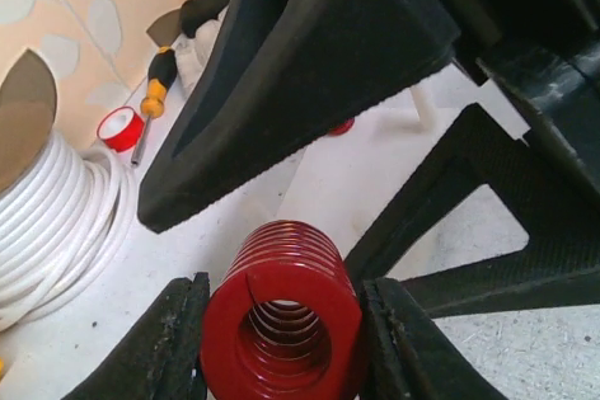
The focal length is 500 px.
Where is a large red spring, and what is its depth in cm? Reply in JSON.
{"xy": [281, 325], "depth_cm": 10.8}
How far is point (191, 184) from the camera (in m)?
0.109
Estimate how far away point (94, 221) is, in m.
0.446
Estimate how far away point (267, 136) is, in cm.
10.1
